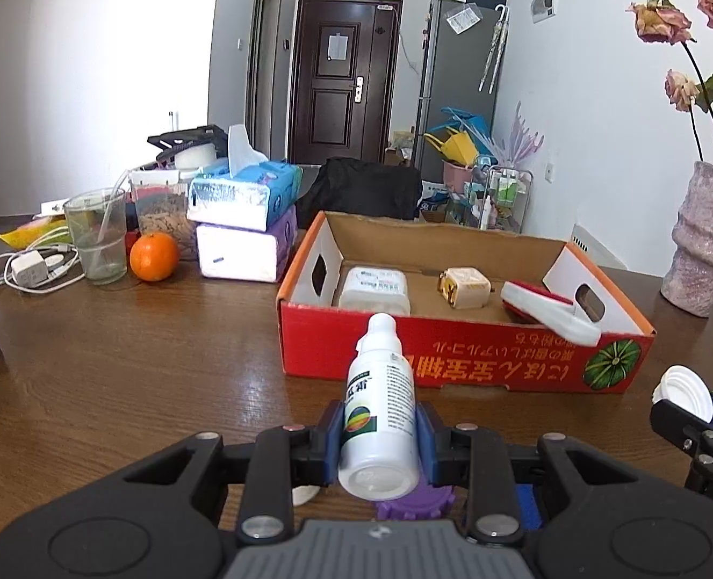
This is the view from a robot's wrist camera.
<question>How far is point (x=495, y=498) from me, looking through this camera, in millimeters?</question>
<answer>65 mm</answer>
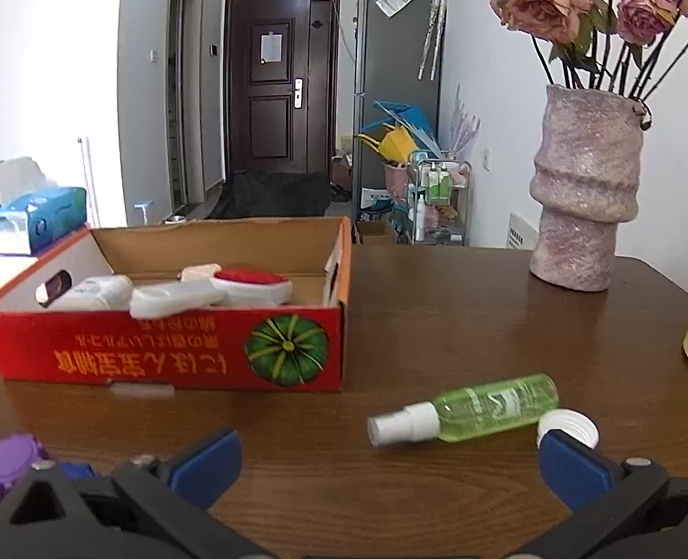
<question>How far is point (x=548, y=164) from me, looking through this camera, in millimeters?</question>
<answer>468 mm</answer>
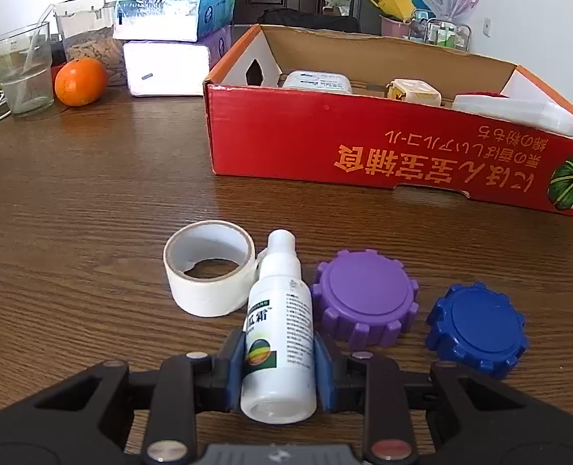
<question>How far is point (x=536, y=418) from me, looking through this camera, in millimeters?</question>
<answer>59 mm</answer>
